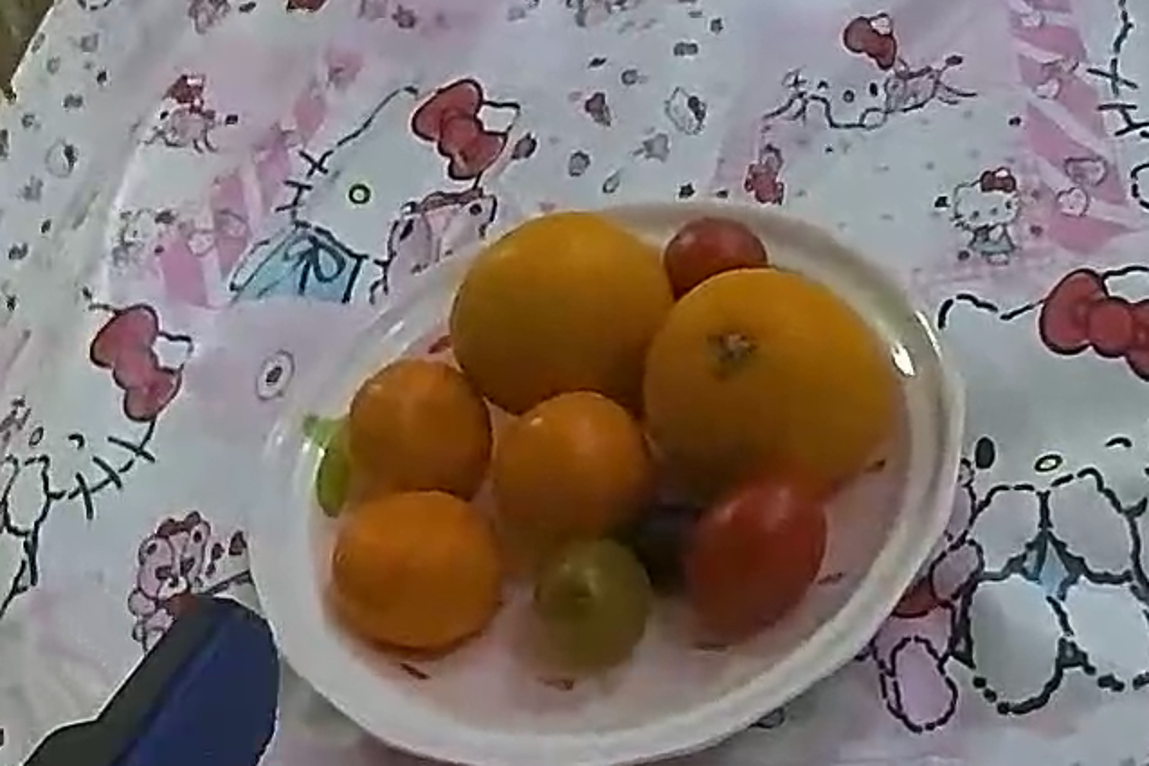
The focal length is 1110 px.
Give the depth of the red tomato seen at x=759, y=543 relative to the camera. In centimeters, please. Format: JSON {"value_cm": 26}
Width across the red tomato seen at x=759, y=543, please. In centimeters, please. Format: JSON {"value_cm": 4}
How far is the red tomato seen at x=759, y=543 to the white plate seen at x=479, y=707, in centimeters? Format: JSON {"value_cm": 8}
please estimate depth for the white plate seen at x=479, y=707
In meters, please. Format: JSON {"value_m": 0.26}
